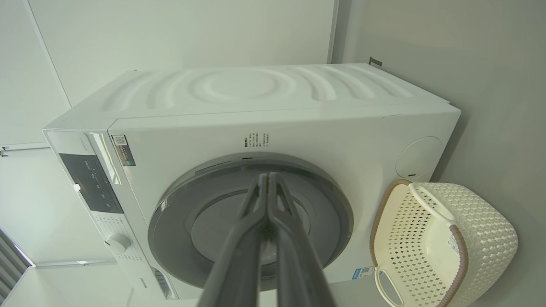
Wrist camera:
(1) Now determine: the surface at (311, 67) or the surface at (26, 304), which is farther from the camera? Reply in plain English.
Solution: When the surface at (311, 67) and the surface at (26, 304) are compared by camera distance, the farther is the surface at (26, 304).
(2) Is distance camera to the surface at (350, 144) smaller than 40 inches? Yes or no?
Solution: Yes
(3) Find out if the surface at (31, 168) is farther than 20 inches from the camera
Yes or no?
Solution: Yes
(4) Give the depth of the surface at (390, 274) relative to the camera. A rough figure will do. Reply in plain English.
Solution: The depth of the surface at (390, 274) is 23 inches.
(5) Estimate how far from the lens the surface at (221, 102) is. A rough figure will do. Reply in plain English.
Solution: Measured from the camera, the surface at (221, 102) is 18 inches away.
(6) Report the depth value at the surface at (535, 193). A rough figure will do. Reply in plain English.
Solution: In this image, the depth of the surface at (535, 193) is roughly 15 inches.
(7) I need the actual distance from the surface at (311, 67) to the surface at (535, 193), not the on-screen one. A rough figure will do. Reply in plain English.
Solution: The real-world distance between the surface at (311, 67) and the surface at (535, 193) is approximately 22 inches.
